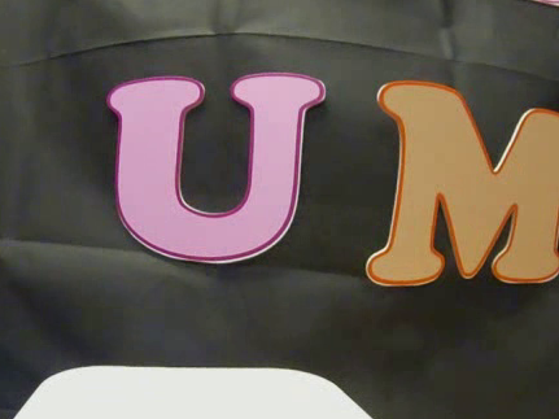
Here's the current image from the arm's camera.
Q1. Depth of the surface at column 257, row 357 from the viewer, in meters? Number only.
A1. 0.542

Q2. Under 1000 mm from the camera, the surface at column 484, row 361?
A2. Yep.

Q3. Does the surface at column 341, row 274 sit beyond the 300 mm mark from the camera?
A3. Yep.

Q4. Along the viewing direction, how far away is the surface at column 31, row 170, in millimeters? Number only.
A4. 571

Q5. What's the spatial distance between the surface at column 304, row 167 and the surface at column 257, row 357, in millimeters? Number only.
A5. 305

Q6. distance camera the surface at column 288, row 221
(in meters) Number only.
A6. 0.541

